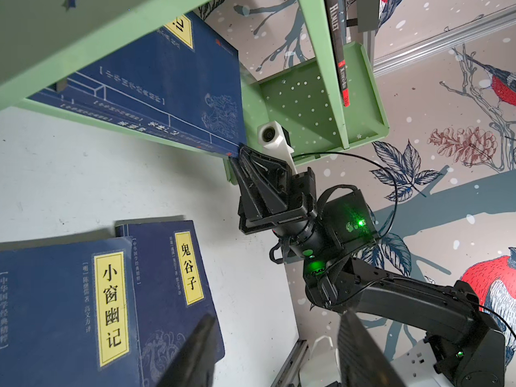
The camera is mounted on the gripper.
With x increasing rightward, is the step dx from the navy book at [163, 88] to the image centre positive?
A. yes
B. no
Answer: A
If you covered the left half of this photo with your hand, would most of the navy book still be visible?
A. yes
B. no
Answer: B
